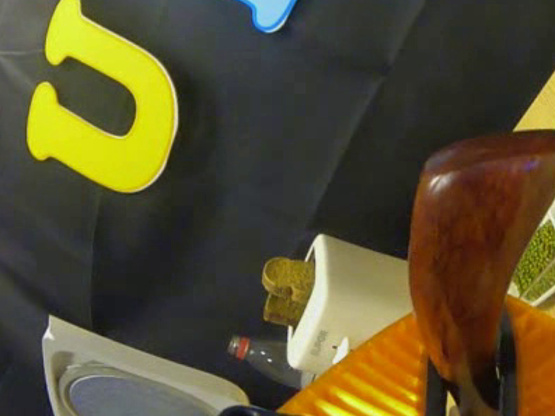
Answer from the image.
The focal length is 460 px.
- Give me the depth of the wooden spoon at pixel column 470, row 245. In inches, please. Tell me briefly.
- 3.1 in or so.
- How much distance separates the camera from the spot at column 395, row 356 in inches? Tell me briefly.
- 4.3 in from the camera.
- Can you tell how far the spot at column 100, row 216 is from the camera in inches? Tell me briefly.
- Somewhere near 33.0 in.
